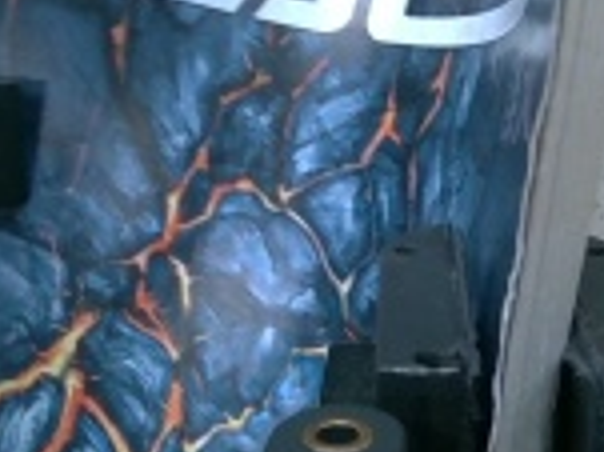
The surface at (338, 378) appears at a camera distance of 3.4 in.
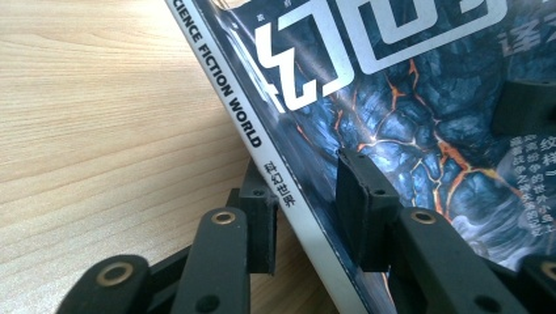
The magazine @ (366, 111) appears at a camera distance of 5.3 in.
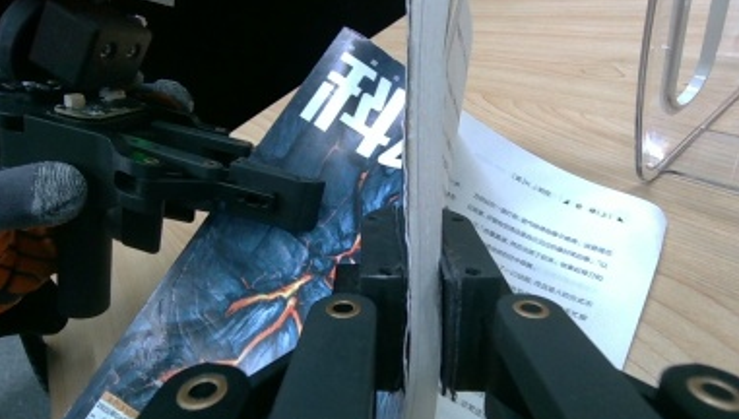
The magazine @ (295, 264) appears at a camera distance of 7.2 in.
